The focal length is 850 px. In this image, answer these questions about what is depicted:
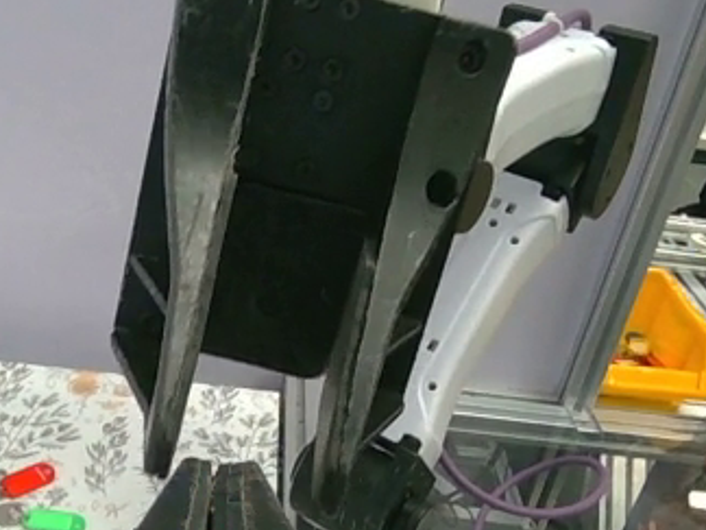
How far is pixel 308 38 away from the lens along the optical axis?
8.68 inches

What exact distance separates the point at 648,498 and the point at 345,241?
0.658 metres

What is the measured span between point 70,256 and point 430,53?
2.189 ft

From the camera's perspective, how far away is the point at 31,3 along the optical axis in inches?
28.14

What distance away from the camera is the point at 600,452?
0.849 meters

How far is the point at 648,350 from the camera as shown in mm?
1026

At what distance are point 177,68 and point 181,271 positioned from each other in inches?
2.09

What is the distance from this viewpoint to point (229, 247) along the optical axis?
0.230 m

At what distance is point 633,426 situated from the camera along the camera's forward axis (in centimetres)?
89.3

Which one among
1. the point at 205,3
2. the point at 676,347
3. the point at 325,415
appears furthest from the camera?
the point at 676,347

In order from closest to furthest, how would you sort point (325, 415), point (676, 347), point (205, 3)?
point (325, 415) → point (205, 3) → point (676, 347)

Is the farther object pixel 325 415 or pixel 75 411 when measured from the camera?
pixel 75 411

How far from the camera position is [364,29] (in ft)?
0.722

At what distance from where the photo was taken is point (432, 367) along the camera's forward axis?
1.782ft

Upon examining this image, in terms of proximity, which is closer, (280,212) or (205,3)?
(205,3)

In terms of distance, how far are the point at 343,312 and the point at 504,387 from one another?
712mm

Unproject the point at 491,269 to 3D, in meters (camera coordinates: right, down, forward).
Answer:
(0.086, 0.004, 0.560)

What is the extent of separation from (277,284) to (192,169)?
0.050 meters

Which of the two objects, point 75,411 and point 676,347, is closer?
point 75,411

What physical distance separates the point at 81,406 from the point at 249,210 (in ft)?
1.924

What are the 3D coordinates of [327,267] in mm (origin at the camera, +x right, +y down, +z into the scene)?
(-7, 1, 232)

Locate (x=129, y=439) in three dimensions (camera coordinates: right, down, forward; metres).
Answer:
(-0.197, 0.153, 0.723)

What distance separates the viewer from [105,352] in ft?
2.810
